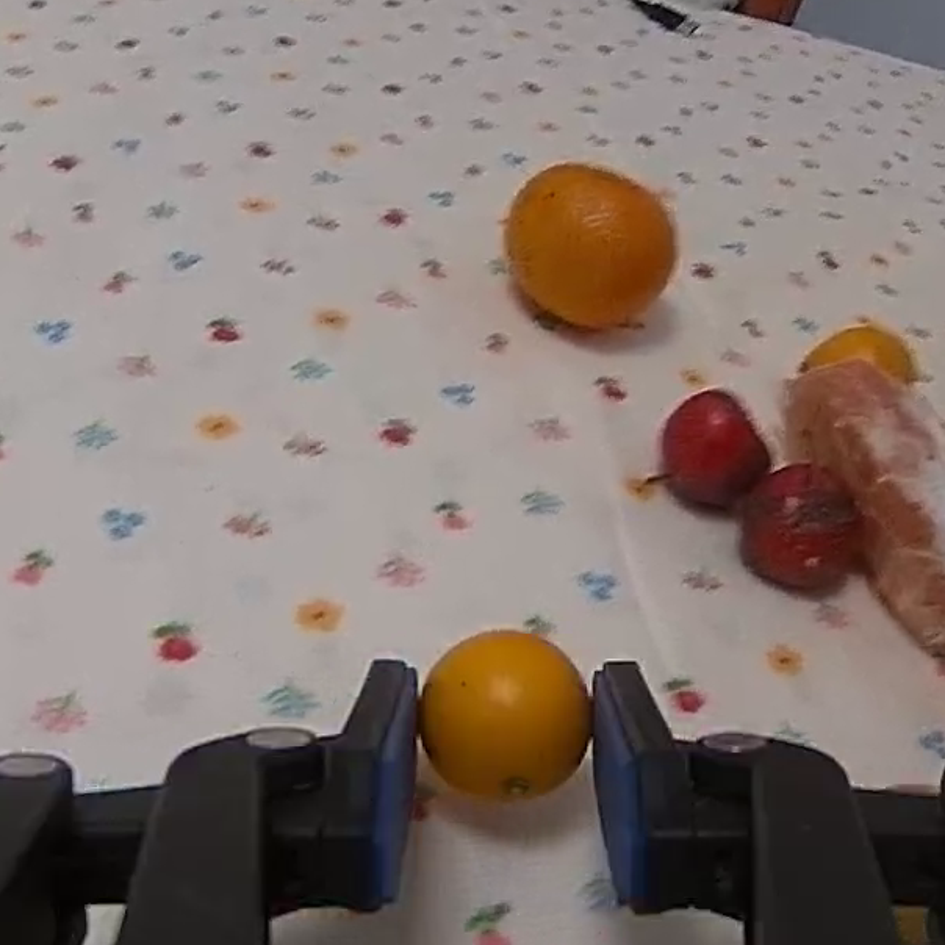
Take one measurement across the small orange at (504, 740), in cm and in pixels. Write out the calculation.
Real size ≈ 2.3 cm
Opposite edges: (504, 631), (504, 801)
Apparent size = 801 - 631 = 170 px
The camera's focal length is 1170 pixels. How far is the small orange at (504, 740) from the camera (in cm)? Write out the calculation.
Distance from the camera = focal length · real size / apparent size = 1170 · 2.3 / 170 = 15.8 cm
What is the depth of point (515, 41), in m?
0.439
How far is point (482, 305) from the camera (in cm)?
28.3
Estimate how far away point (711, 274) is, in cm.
32.6
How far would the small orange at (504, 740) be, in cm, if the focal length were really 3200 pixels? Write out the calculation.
Distance from the camera = focal length · real size / apparent size = 3200 · 2.3 / 170 = 43.3 cm
